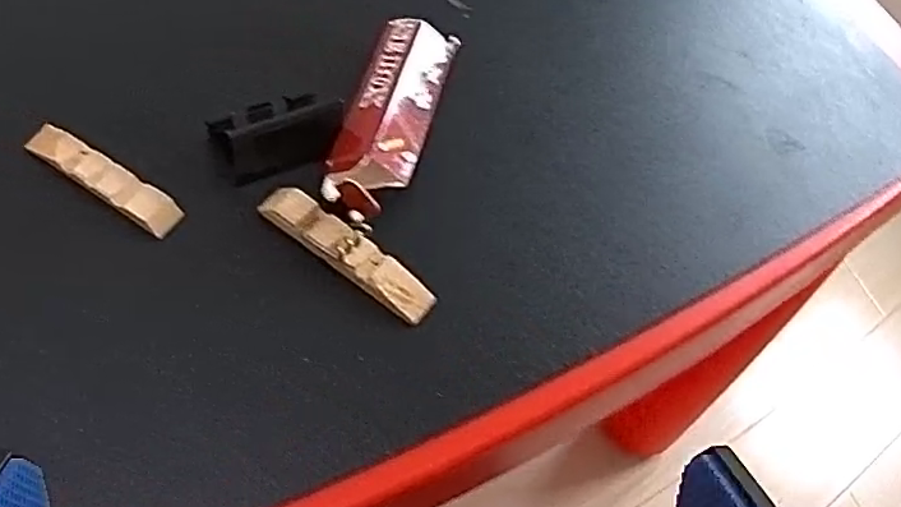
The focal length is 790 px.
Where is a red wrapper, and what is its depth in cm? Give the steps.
Pixel: (378, 146)
Opposite edges: (351, 103), (426, 136)
Apparent size = sqrt((426 - 351)^2 + (136 - 103)^2) = 82 px
True size: about 2.7 cm
Depth = focal length * true size / apparent size = 790 * 2.7 / 82 = 26.0 cm
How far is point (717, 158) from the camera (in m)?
0.29
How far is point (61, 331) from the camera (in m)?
0.21
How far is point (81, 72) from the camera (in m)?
0.26
